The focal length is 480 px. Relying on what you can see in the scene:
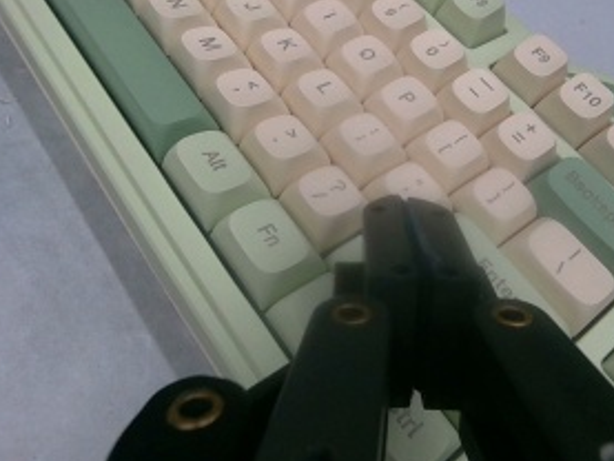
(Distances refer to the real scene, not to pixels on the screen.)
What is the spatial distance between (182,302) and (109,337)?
24mm

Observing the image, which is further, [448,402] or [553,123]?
[553,123]

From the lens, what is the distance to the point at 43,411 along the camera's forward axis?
0.112 metres

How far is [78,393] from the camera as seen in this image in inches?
4.52

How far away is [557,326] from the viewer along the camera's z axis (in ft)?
0.214

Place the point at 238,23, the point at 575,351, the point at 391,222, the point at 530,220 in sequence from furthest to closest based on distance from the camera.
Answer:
the point at 238,23
the point at 530,220
the point at 391,222
the point at 575,351

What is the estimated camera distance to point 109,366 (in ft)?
0.388

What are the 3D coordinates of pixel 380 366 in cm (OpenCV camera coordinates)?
(0.9, 1.7, 6.1)

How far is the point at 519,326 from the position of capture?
0.214 feet

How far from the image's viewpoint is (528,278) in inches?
4.37

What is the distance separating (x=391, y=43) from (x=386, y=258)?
9.0 centimetres

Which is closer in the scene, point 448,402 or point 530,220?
point 448,402

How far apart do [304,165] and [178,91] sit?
3.8 centimetres

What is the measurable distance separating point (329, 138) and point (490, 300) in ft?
0.224

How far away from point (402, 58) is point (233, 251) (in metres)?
0.079

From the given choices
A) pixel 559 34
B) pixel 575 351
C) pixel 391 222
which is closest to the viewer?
pixel 575 351

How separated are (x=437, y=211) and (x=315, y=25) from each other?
0.266 feet

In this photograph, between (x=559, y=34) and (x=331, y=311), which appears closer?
(x=331, y=311)

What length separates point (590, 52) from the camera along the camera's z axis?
211mm

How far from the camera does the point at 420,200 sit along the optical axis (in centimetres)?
9.8

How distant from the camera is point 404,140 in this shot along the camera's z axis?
0.427 feet

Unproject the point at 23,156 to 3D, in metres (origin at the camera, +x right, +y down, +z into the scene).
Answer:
(-0.079, -0.021, 0.144)

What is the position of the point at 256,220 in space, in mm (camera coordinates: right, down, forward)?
(-11, -2, 110)
